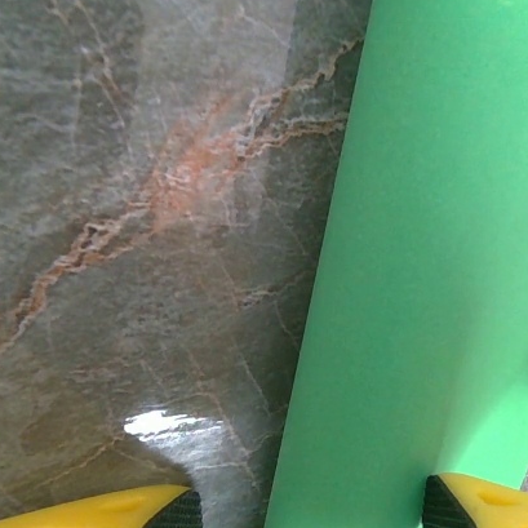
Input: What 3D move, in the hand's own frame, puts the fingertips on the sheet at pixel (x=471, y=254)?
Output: In the end effector's own frame, reaching the sheet at pixel (x=471, y=254) takes a move of 1.0 inches right, 1.8 inches up and 0.2 inches forward.
